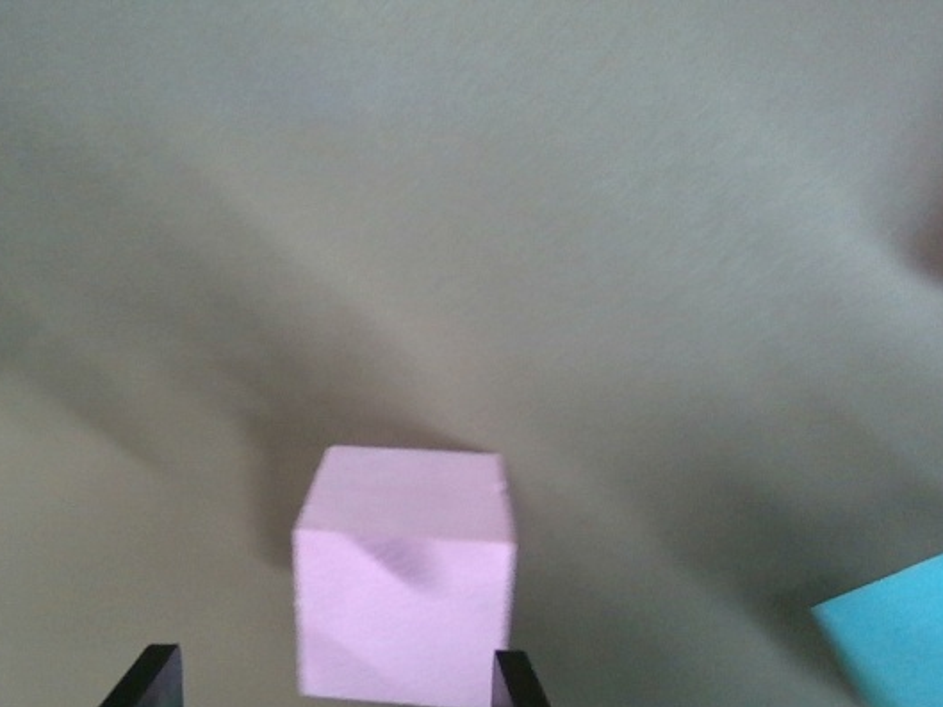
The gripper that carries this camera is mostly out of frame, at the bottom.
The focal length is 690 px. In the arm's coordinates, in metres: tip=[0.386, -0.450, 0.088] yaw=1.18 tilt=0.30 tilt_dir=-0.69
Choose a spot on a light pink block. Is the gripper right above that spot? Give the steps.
Light pink block: at (403, 533)
Spot straight below the gripper: (354, 608)
Gap right in the image ≈ 0.014 m
Gap up in the image ≈ 0.024 m
Image right, in the arm's axes = (cos(yaw), sin(yaw)) = (cos(1.18), sin(1.18)) = (0.381, 0.925)
Image up, in the arm's axes = (-sin(yaw), cos(yaw)) = (-0.925, 0.381)
Move = gap right · image right + gap up · image up = 0.014 · (0.381, 0.925) + 0.024 · (-0.925, 0.381) = (-0.017, 0.022) m
Target = tip + move = (0.386, -0.450) + (-0.017, 0.022) = (0.369, -0.428) m
Length of the move = √((-0.017)² + 0.022²) = 0.028 m
Lined up (within 0.02 m)? 0.028 ≥ 0.02, so no
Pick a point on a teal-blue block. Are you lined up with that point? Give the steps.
Teal-blue block: at (883, 627)
Spot straight below the gripper: (354, 608)
Gap right in the image ≈ 0.172 m
Gap up in the image ≈ -0.030 m
Image right, in the arm's axes = (cos(yaw), sin(yaw)) = (cos(1.18), sin(1.18)) = (0.381, 0.925)
Image up, in the arm's axes = (-sin(yaw), cos(yaw)) = (-0.925, 0.381)
Move = gap right · image right + gap up · image up = 0.172 · (0.381, 0.925) + (-0.030) · (-0.925, 0.381) = (0.093, 0.148) m
Target = tip + move = (0.386, -0.450) + (0.093, 0.148) = (0.479, -0.302) m
Length of the move = √(0.093² + 0.148²) = 0.175 m
Lined up (within 0.02 m)? 0.175 ≥ 0.02, so no
